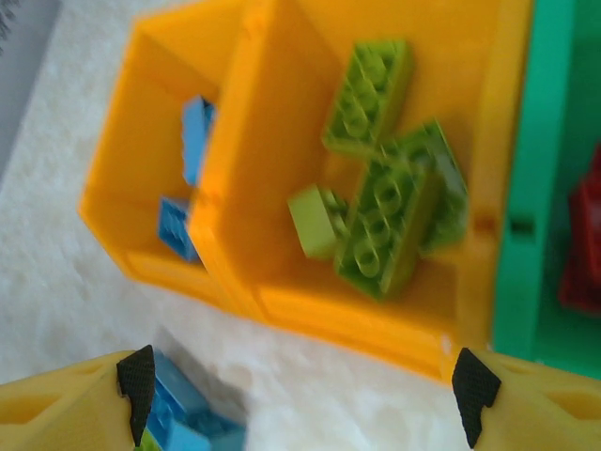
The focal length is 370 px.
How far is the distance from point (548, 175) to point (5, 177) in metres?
0.668

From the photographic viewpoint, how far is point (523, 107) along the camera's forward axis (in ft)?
0.354

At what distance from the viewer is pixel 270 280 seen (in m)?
0.198

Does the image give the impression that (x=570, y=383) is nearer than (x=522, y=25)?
Yes

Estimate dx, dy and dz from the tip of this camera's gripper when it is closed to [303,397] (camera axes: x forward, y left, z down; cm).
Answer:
(11.6, -0.1, 6.0)

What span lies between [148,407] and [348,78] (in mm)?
192

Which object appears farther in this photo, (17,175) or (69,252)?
(17,175)

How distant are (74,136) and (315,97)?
14.32 inches

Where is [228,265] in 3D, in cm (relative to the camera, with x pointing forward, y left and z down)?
(17.7, 3.4, 1.7)

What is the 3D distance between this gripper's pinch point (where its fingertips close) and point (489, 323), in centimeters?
5.9

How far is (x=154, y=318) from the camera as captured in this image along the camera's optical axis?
29.2 cm

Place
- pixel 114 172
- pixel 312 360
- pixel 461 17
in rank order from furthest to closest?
1. pixel 114 172
2. pixel 312 360
3. pixel 461 17

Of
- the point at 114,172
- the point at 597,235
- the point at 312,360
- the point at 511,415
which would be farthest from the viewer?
the point at 114,172

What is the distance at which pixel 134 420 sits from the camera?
0.279 ft

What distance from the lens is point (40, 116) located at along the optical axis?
516 mm

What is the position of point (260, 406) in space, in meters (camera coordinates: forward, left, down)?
(0.223, 0.024, 0.107)

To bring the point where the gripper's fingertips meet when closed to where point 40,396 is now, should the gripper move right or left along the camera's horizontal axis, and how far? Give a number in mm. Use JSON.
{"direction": "left", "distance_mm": 50}

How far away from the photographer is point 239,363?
0.238 m

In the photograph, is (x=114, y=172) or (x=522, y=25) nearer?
(x=522, y=25)

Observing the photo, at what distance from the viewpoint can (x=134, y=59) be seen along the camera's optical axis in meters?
0.250

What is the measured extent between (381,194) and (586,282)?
8.6 centimetres

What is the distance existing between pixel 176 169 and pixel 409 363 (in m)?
0.220

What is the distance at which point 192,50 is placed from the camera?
259mm

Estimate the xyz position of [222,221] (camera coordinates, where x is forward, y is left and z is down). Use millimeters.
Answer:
(170, 36, -4)

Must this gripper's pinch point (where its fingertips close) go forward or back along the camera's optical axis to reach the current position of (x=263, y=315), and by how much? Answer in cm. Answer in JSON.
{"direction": "forward", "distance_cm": 9.6}

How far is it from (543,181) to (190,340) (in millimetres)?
240

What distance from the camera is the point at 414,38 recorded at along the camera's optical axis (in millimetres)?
196
